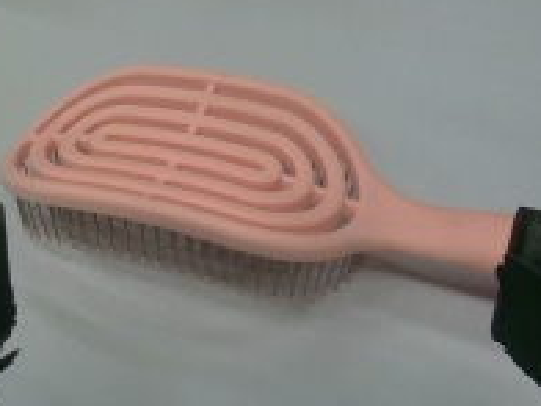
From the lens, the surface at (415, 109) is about 259 mm away.
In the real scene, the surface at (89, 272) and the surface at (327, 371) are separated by 80 mm, point to point.
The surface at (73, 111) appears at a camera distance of 194 mm.
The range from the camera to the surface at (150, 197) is 168 mm.
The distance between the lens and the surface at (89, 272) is 190 mm.
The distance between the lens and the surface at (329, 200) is 182 mm.
